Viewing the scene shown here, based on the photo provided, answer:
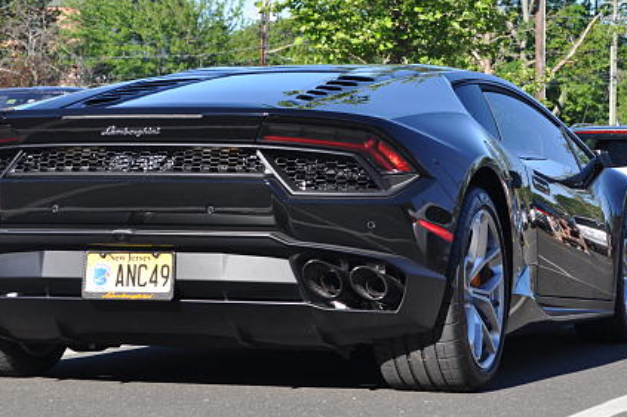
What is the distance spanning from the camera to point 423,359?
6105 mm

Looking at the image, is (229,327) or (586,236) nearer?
(229,327)

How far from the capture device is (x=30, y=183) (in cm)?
607

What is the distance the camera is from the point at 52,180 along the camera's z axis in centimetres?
603

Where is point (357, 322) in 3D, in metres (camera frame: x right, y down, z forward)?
(0.17, 0.43, 5.80)

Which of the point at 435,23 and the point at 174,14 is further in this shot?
the point at 174,14

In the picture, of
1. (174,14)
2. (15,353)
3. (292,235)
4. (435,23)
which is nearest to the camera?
(292,235)

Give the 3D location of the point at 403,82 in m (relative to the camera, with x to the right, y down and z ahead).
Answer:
(0.39, -0.55, 6.70)

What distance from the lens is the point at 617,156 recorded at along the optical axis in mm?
8628

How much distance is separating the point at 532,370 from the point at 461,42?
27033 mm

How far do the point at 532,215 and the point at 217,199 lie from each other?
1.78 metres

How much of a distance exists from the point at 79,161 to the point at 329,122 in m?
1.03

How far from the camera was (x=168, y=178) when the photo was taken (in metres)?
5.87

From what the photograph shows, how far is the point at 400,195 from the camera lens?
5746mm

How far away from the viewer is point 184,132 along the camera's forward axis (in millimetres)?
5908

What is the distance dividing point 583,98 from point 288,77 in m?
68.9

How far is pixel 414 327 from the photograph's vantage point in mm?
5817

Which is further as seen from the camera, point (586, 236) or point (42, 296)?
point (586, 236)

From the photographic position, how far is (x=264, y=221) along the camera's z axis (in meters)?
5.76

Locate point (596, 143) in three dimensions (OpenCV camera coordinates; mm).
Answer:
(1608, -371, 8693)

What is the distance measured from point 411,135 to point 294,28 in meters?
28.3

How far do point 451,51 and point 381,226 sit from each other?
27989mm

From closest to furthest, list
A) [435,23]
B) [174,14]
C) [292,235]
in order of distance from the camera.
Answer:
[292,235] → [435,23] → [174,14]
